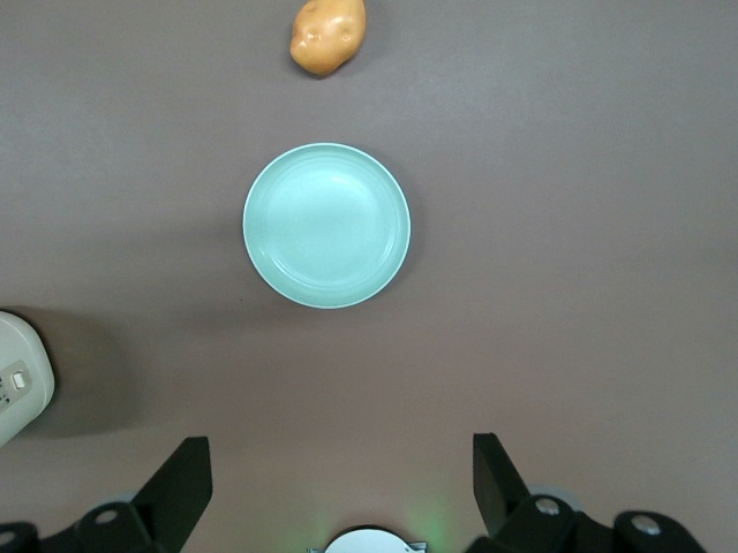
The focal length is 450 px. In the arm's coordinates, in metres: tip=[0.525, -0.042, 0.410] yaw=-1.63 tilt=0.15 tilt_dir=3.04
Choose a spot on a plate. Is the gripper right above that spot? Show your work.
Plate: pixel (326, 213)
Where the gripper would land: (368, 229)
Offset right in the picture ≈ -0.050 m
Offset up in the picture ≈ 0.020 m
Picture right, in the arm's axes = (cos(yaw), sin(yaw)) = (cos(-1.63), sin(-1.63)) = (-0.059, -0.998)
Picture up, in the arm's axes = (-sin(yaw), cos(yaw)) = (0.998, -0.059)
Move = offset right × picture right + offset up × picture up = -0.050 × (-0.059, -0.998) + 0.020 × (0.998, -0.059) = (0.023, 0.049) m
Goal = tip + move = (0.525, -0.042) + (0.023, 0.049) = (0.548, 0.007) m
Distance to move = √(0.023² + 0.049²) = 0.054 m
Lined up (within 0.02 m)? 0.054 ≥ 0.02, so no
